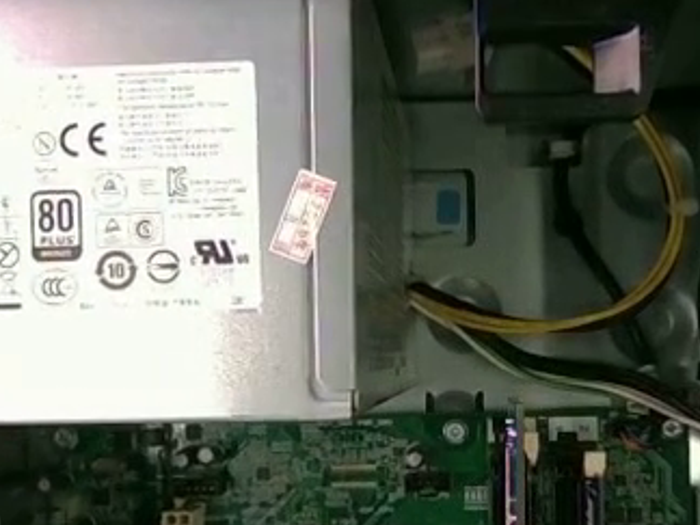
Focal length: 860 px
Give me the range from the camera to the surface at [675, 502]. Looks like 0.268 m.
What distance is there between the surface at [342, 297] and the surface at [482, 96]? Approximately 0.042 m.
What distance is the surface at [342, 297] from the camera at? The surface at [342, 297] sits about 0.148 m away.
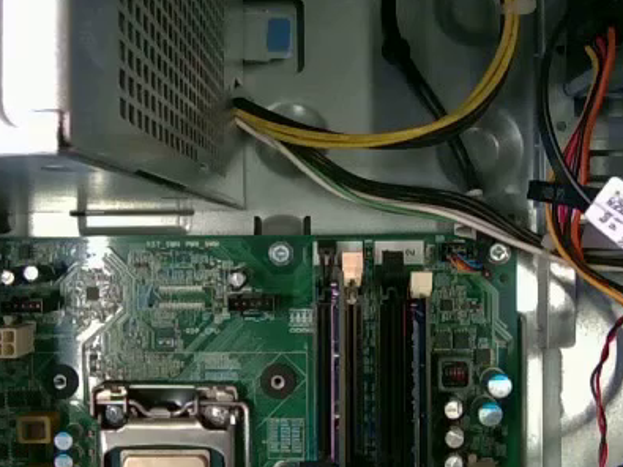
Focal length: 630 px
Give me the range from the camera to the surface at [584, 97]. Looks like 0.211 m.
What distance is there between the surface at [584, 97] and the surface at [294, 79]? Approximately 0.099 m.
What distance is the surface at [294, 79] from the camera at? The surface at [294, 79] sits about 0.221 m away.
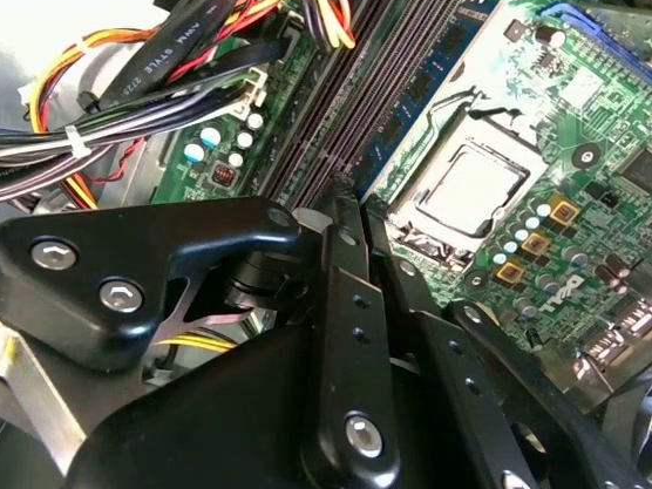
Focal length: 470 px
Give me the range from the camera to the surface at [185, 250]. Looks like 0.087 m.
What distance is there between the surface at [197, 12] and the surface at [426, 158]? Approximately 0.114 m.
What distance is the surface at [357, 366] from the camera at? The surface at [357, 366] sits about 0.076 m away.
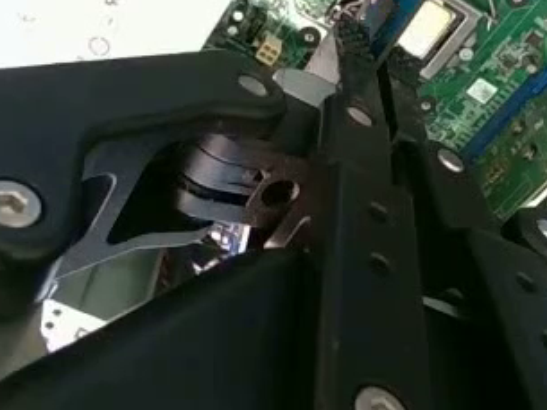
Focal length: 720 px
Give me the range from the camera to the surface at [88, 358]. Looks like 0.067 m.
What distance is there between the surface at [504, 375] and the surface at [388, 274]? Approximately 0.017 m.
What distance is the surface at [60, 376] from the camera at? The surface at [60, 376] sits about 0.064 m away.
